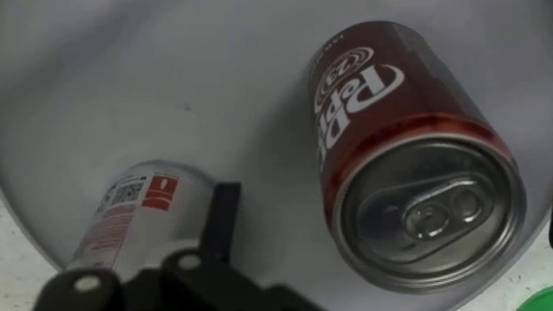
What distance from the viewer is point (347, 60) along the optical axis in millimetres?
207

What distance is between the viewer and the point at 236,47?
247 millimetres

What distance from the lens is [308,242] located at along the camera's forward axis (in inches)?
11.79

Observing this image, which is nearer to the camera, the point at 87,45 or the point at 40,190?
the point at 87,45

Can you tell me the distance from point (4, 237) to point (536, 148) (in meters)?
0.271

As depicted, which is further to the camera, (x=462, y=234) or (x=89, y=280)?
(x=462, y=234)

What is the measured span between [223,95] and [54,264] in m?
0.125

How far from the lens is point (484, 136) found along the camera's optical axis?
15.0 cm

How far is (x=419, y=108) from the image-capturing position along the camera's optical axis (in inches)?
6.11

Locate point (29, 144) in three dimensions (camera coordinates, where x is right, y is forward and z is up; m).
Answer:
(-0.114, 0.269, 0.005)

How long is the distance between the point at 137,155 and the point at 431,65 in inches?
5.86

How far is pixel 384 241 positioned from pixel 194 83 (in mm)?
127

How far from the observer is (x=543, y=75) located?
0.799ft

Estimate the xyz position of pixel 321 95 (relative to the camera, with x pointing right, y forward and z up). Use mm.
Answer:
(16, 207, 22)

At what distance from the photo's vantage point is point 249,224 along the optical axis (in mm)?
295

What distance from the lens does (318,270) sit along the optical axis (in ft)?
1.013

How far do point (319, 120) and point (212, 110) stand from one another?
7.9cm

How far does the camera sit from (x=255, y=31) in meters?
0.243

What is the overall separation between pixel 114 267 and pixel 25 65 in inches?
3.94

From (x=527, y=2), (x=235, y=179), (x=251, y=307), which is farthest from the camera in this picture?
(x=235, y=179)

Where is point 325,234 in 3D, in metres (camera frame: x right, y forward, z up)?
(0.025, 0.296, -0.040)

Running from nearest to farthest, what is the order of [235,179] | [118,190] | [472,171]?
[472,171] < [118,190] < [235,179]

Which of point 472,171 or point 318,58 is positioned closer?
point 472,171
